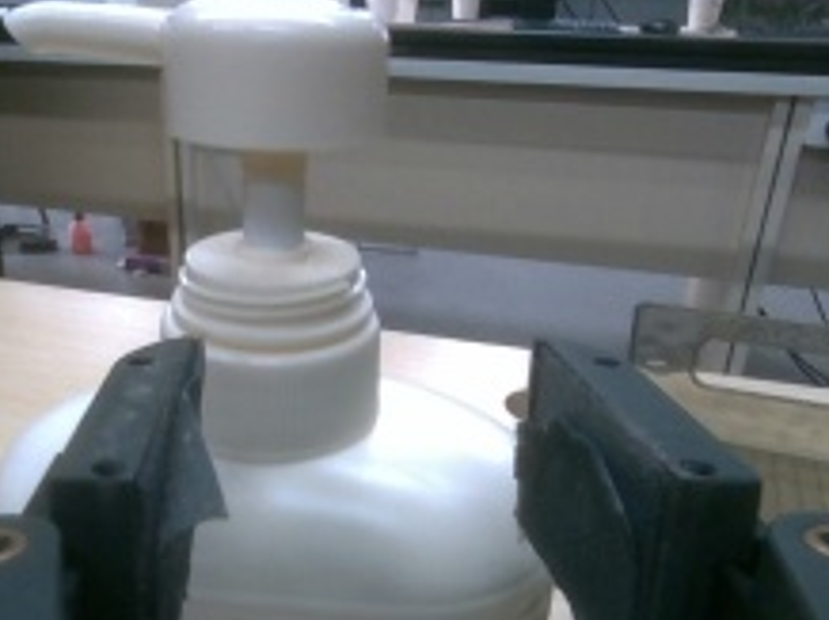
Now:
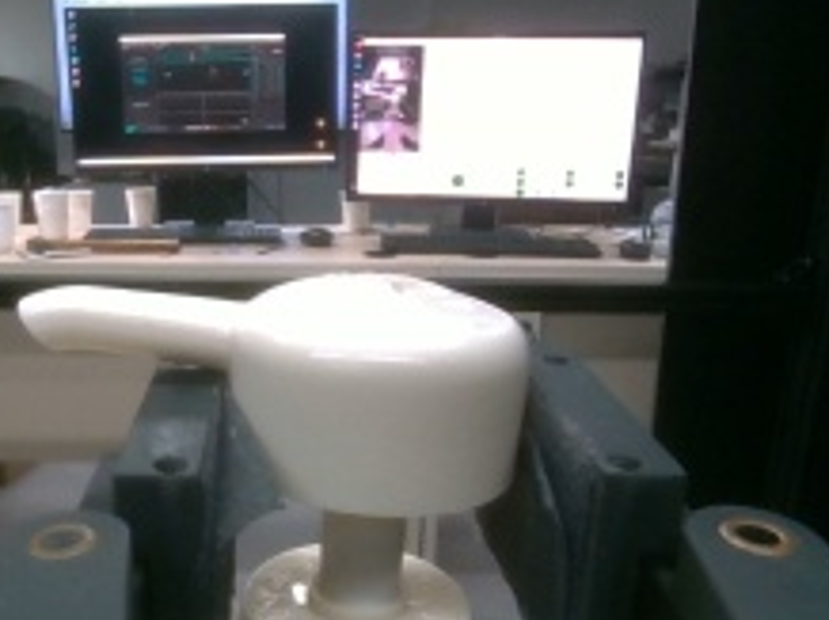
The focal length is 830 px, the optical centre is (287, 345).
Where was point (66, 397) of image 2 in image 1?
[383, 180]
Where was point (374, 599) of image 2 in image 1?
moved
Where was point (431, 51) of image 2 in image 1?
out of view
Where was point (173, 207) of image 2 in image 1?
[498, 1]
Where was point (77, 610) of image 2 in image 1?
on the gripper
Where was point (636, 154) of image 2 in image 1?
out of view
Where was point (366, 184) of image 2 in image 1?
out of view
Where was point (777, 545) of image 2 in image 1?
on the gripper
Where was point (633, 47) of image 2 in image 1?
out of view
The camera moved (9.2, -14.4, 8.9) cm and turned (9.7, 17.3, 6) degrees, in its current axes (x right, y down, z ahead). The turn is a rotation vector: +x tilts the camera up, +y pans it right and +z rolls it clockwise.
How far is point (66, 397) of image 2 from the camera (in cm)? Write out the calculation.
Match in image 1: (383, 180)
Lens distortion: small
Corrected for the turn = (383, 180) rotated by (-9.7, -17.3, -6) degrees = (120, 326)
Parallax in y = 326 - 397 = -71 px
Pixels from centre = 326 - 345 = -19 px
Depth = (focal length * move down - pixels from centre * move ahead) / parallax = (830 * (-14.4) - (-19) * 8.9) / (-71) = (-11952 - (-169.1)) / (-71) = -11782.9 / (-71) = 166.0 cm
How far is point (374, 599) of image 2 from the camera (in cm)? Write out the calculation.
Match in image 1: it moved, so can't triangulate
Depth ~ 9.4 cm
